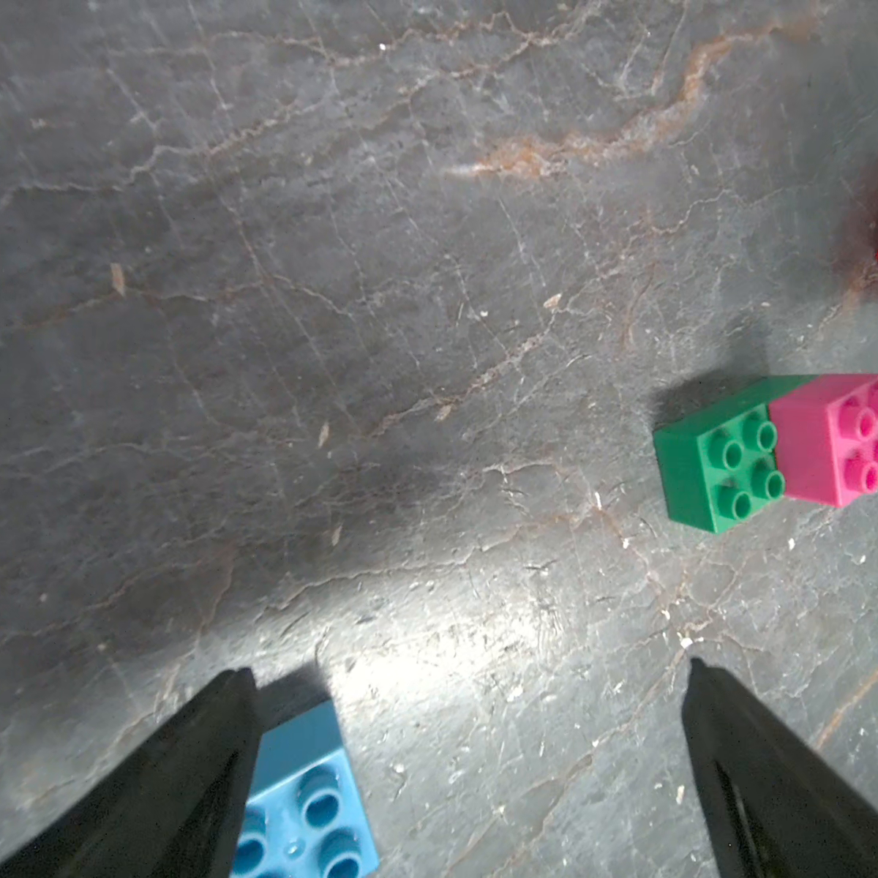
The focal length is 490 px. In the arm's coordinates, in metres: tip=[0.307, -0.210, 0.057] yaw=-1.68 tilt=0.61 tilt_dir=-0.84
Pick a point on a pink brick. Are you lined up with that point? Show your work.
Pink brick: pixel (838, 449)
Where the gripper would land, going straight down: (397, 621)
Gap right in the picture: about 0.127 m
Gap up in the picture: about 0.043 m
Picture right, in the arm's axes = (cos(yaw), sin(yaw)) = (cos(-1.68), sin(-1.68)) = (-0.109, -0.994)
Picture up, in the arm's axes = (-sin(yaw), cos(yaw)) = (0.994, -0.109)
Move = gap right * picture right + gap up * picture up = 0.127 * (-0.109, -0.994) + 0.043 * (0.994, -0.109) = (0.029, -0.131) m
Goal = tip + move = (0.307, -0.210) + (0.029, -0.131) = (0.336, -0.341) m
Distance to move = sqrt(0.029^2 + (-0.131)^2) = 0.134 m
Lined up (within 0.02 m)? 0.134 >= 0.02, so no
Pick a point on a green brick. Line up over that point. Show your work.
Green brick: pixel (721, 480)
Where the gripper would land, going straight down: (397, 621)
Gap right in the picture: about 0.101 m
Gap up in the picture: about 0.034 m
Picture right, in the arm's axes = (cos(yaw), sin(yaw)) = (cos(-1.68), sin(-1.68)) = (-0.109, -0.994)
Picture up, in the arm's axes = (-sin(yaw), cos(yaw)) = (0.994, -0.109)
Move = gap right * picture right + gap up * picture up = 0.101 * (-0.109, -0.994) + 0.034 * (0.994, -0.109) = (0.023, -0.104) m
Goal = tip + move = (0.307, -0.210) + (0.023, -0.104) = (0.330, -0.314) m
Distance to move = sqrt(0.023^2 + (-0.104)^2) = 0.107 m
Lined up to begin with (within 0.02 m)? 0.107 >= 0.02, so no
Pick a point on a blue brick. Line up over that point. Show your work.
Blue brick: pixel (306, 836)
Where the gripper would land, going straight down: (397, 621)
Gap right in the picture: about -0.026 m
Gap up in the picture: about -0.034 m
Picture right, in the arm's axes = (cos(yaw), sin(yaw)) = (cos(-1.68), sin(-1.68)) = (-0.109, -0.994)
Picture up, in the arm's axes = (-sin(yaw), cos(yaw)) = (0.994, -0.109)
Move = gap right * picture right + gap up * picture up = -0.026 * (-0.109, -0.994) + (-0.034) * (0.994, -0.109) = (-0.031, 0.030) m
Goal = tip + move = (0.307, -0.210) + (-0.031, 0.030) = (0.276, -0.180) m
Distance to move = sqrt((-0.031)^2 + 0.030^2) = 0.043 m
Lined up to begin with (within 0.02 m)? 0.043 >= 0.02, so no
